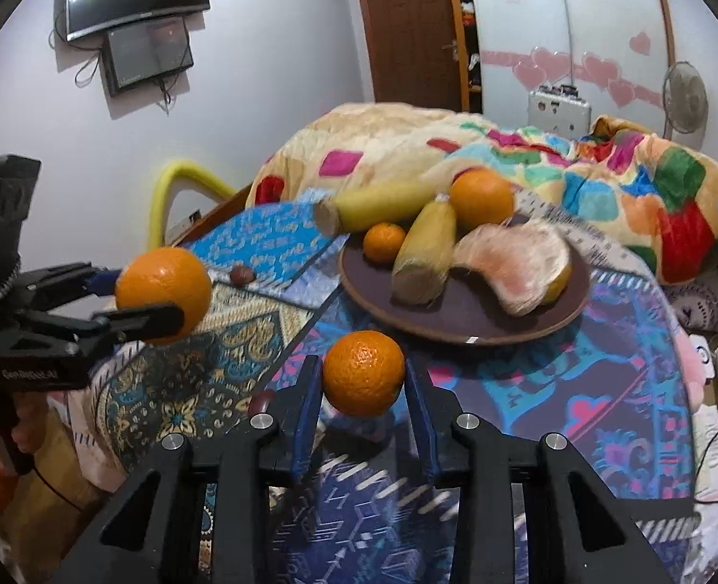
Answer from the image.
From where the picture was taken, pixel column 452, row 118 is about 0.809 metres away.
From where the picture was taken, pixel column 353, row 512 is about 0.104 metres away.
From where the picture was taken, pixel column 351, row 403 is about 0.108 metres away.
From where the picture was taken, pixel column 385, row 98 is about 2.370 metres away.
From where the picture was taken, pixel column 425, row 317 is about 0.181 metres away.
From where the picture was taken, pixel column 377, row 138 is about 0.653 metres away.
